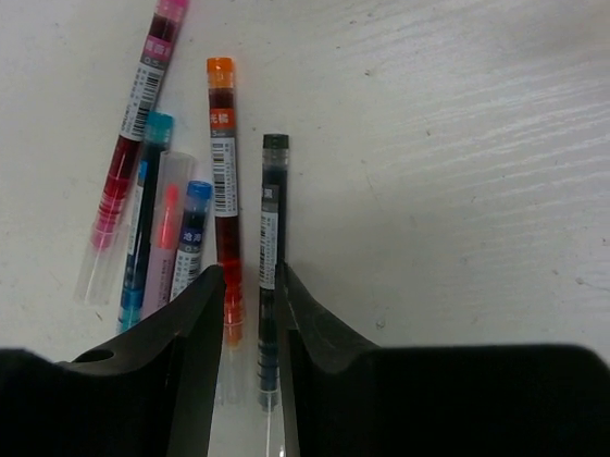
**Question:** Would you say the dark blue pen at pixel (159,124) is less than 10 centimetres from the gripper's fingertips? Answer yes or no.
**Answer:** yes

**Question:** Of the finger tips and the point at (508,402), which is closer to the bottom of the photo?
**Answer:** the point at (508,402)

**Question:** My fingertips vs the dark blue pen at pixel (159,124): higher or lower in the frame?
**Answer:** lower

